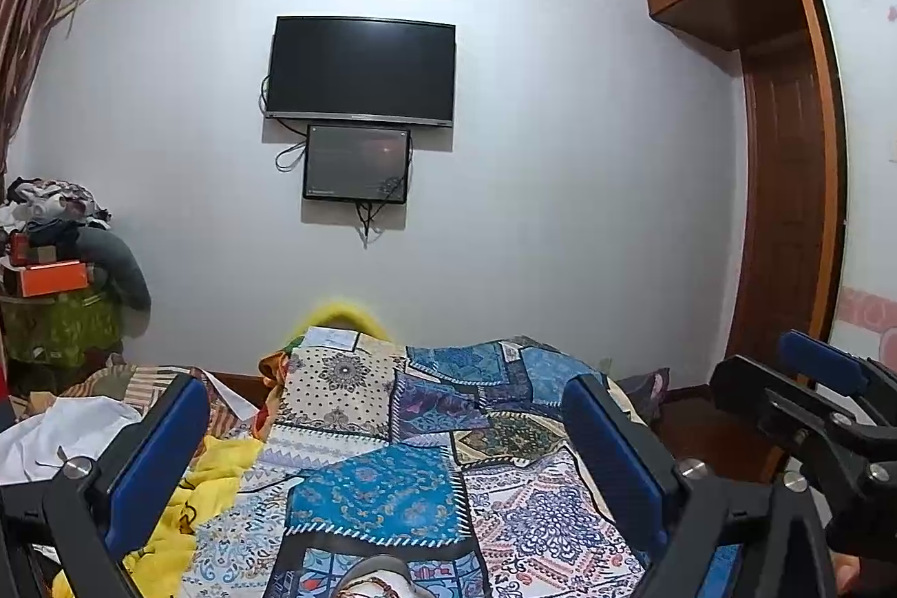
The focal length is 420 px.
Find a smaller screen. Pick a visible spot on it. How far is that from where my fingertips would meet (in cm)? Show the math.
Where the fingertips would meet: at (385, 369), depth ≈ 13.1 cm
Smaller screen: at (358, 163), depth ≈ 158.1 cm
Ahead = object depth - fingertip depth = 158.1 - 13.1 = 145.0 cm
Right of the fingertips ≈ -10.4 cm
Down from the fingertips ≈ -39.9 cm
Distance = √(ahead² + right² + down²) = √(145.0² + (-10.4)² + (-39.9)²) = 150.7 cm
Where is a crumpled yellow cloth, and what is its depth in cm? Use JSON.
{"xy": [206, 490], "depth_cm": 51.5}
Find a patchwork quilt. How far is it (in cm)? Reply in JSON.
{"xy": [530, 510], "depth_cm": 41.5}
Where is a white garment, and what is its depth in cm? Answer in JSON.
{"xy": [55, 435], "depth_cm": 61.6}
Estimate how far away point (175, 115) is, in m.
1.589
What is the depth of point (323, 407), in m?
0.787
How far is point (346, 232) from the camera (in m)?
1.695
